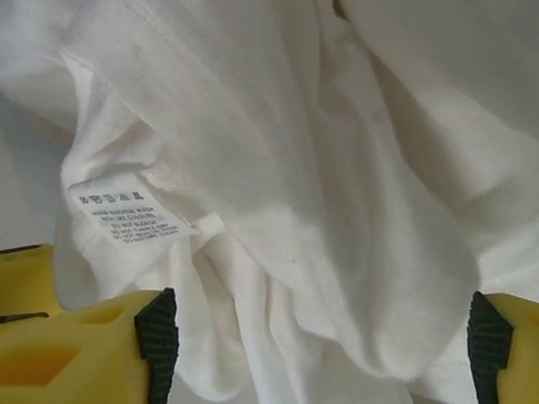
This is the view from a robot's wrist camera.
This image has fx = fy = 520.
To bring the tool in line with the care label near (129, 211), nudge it left.
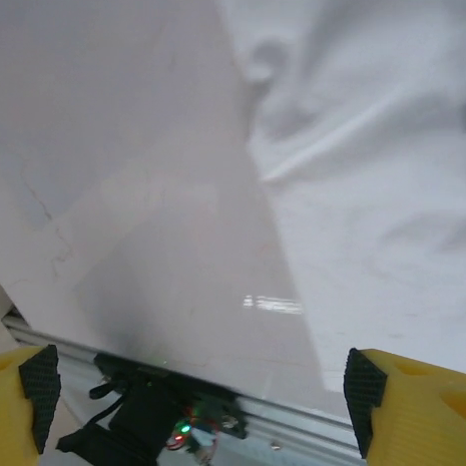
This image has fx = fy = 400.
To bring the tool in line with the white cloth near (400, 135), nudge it right.
